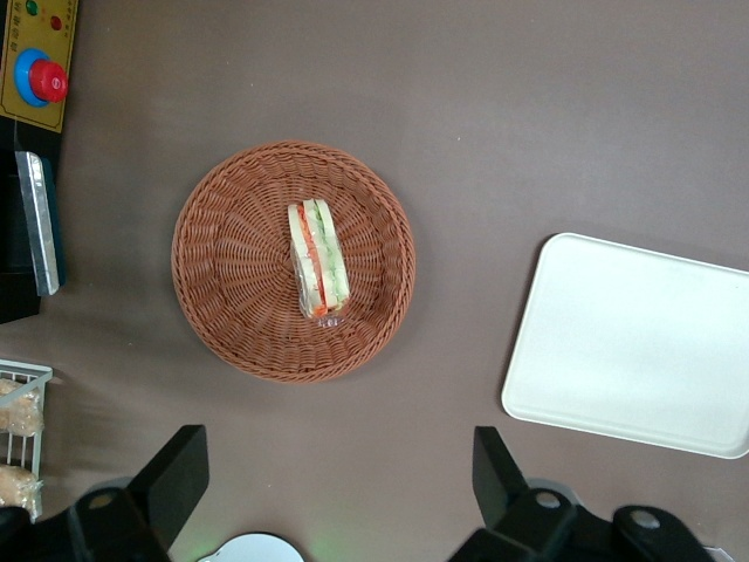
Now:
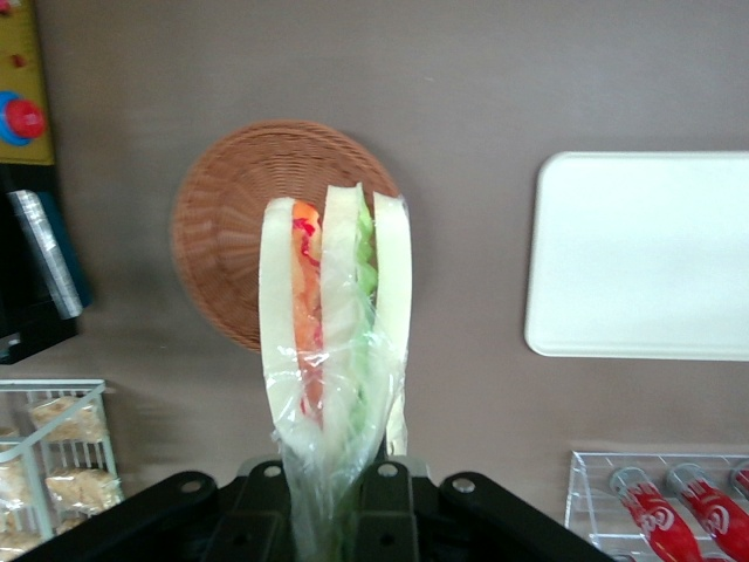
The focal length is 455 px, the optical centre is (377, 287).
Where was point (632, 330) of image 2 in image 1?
[598, 408]
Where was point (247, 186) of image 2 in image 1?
[260, 199]
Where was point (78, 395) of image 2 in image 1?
[19, 380]
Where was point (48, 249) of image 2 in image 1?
[41, 217]
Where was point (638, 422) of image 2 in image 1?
[588, 497]
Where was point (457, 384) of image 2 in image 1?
[425, 433]
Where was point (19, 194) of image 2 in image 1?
[24, 155]
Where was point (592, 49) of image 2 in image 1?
[605, 147]
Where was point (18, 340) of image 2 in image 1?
out of view
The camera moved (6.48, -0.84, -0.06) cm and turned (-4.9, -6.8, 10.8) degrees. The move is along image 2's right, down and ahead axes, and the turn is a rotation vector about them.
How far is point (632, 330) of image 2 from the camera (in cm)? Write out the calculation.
In image 1: (598, 408)
Lens distortion: small
Without the rotation = (598, 408) rotated by (4.9, 6.8, -10.8) degrees = (681, 324)
Shift in x = 681 - 632 = 49 px
Pixels from centre = 681 - 377 = 304 px
Depth = (focal length · move right - pixels from centre · move ahead) / shift = (455 · 6.48 - 304 · (-0.06)) / 49 = (2948.4 - (-18.24)) / 49 = 2966.64 / 49 = 60.5 cm
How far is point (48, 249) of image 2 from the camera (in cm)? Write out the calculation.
In image 1: (41, 217)
Lens distortion: small
Without the rotation = (41, 217) rotated by (4.9, 6.8, -10.8) degrees = (105, 239)
Shift in x = 105 - 48 = 57 px
Pixels from centre = 105 - 377 = -272 px
Depth = (focal length · move right - pixels from centre · move ahead) / shift = (455 · 6.48 - (-272) · (-0.06)) / 57 = (2948.4 - 16.32) / 57 = 2932.08 / 57 = 51.4 cm
